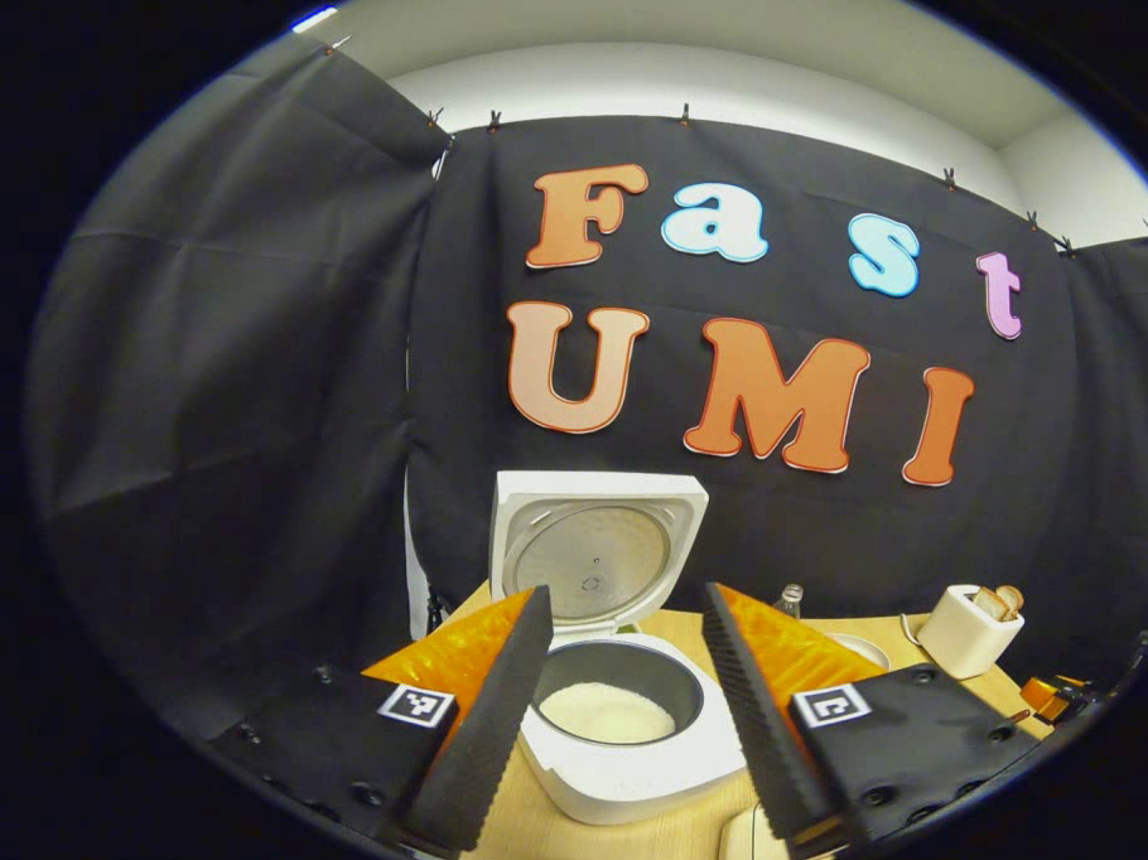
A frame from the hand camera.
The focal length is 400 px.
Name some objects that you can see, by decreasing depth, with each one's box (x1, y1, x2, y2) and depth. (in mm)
1. orange letter: [507, 301, 650, 434]; 855 mm
2. orange letter: [526, 164, 648, 269]; 799 mm
3. orange letter: [684, 318, 870, 473]; 772 mm
4. light blue letter: [661, 183, 768, 264]; 750 mm
5. orange letter: [902, 367, 975, 487]; 695 mm
6. light blue letter: [848, 213, 920, 298]; 693 mm
7. white rice cooker: [489, 470, 746, 825]; 420 mm

